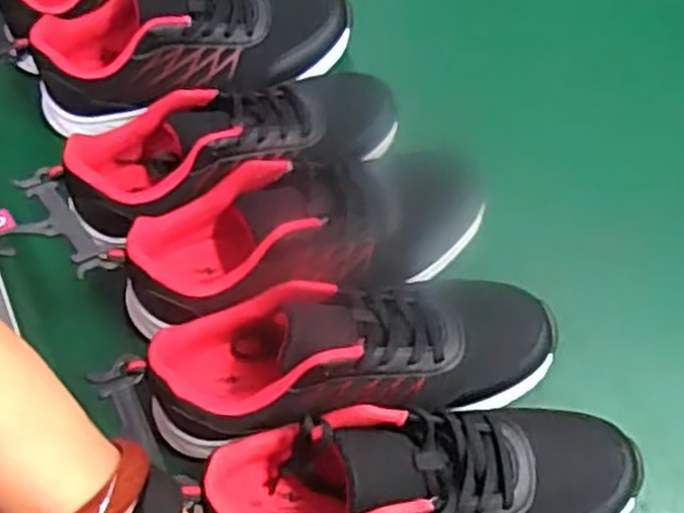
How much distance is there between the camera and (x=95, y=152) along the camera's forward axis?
1.927 ft

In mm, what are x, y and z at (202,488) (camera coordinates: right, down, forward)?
(-79, 131, 435)

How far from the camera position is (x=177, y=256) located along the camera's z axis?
0.58 m

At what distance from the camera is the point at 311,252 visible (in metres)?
0.54

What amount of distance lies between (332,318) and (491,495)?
137 mm

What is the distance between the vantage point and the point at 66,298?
54.4 cm

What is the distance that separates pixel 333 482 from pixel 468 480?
8.6 centimetres

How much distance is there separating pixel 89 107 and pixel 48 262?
168mm

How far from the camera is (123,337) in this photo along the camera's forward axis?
0.56 m

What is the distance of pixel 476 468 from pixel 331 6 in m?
0.41

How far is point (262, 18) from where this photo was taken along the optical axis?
2.152 feet

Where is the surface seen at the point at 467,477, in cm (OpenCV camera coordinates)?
(7.0, 12.5, 44.9)

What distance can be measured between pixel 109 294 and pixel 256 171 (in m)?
0.14

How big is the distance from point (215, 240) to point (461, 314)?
7.44 inches

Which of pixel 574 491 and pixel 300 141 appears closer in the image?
pixel 574 491

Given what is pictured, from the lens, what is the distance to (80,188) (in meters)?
0.55

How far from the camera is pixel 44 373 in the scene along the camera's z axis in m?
0.32

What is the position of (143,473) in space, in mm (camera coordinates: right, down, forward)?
(-88, 95, 334)

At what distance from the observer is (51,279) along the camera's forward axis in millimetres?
536
